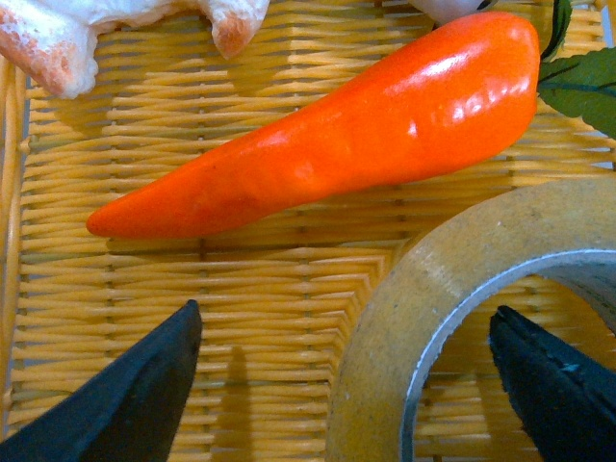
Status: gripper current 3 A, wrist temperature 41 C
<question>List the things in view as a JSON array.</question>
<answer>["red-orange pepper-like object", "roll of tape", "woven yellow tray", "pinkish-white object", "green leaf", "dark gripper tips"]</answer>
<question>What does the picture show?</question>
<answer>A shiny red-orange pepper-like object and a roll of tape lie on a woven yellow surface, with two dark blurry gripper tips in front and other items at the top edge.</answer>
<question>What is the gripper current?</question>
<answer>3 A</answer>
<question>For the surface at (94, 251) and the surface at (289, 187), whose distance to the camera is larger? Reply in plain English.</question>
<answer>Ranking the surface at (94, 251) and the surface at (289, 187) by depth, the farther comes out as the surface at (94, 251).</answer>
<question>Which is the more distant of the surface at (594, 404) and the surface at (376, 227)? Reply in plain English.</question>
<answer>Ranking the surface at (594, 404) and the surface at (376, 227) by depth, the farther comes out as the surface at (376, 227).</answer>
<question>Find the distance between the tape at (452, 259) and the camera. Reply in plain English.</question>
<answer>Looking through the camera, the tape at (452, 259) is about 0.078 m away.</answer>
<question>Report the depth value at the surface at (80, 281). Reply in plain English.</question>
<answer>The surface at (80, 281) is at a depth of 0.134 m.</answer>
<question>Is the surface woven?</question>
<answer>Yes, it is.</answer>
